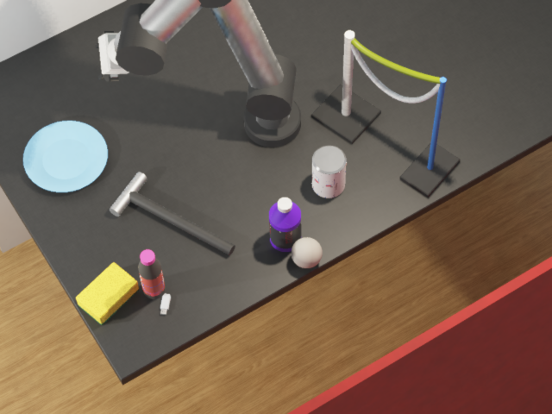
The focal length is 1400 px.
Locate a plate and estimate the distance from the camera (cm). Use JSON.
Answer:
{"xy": [65, 156], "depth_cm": 317.4}

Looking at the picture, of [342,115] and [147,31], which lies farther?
[342,115]

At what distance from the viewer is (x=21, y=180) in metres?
3.148

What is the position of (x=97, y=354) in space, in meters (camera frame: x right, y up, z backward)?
(-0.487, -0.400, -3.802)

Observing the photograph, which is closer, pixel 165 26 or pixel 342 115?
pixel 165 26

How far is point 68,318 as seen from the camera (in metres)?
3.857

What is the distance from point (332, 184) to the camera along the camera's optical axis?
120.26 inches

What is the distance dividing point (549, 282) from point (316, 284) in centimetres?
118.0

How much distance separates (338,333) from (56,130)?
3.455 ft

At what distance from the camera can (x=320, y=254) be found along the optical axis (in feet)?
9.803

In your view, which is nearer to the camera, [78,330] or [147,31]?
[147,31]

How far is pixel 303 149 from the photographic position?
10.420 feet

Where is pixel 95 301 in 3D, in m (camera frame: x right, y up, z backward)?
(-0.382, -0.200, -2.952)

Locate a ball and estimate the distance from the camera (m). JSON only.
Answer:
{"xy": [306, 253], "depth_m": 2.971}

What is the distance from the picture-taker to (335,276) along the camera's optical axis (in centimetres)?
390.8

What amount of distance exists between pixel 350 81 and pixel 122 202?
571 millimetres

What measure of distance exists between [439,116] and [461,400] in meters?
0.647

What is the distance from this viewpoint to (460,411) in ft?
10.392

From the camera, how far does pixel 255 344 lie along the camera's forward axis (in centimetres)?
380.8
